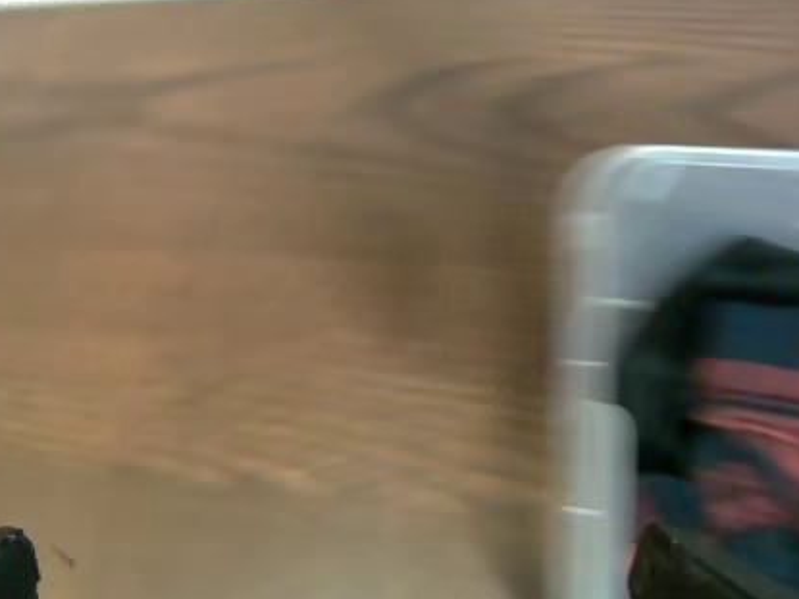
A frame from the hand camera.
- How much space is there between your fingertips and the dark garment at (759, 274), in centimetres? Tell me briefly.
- 25.1 cm.
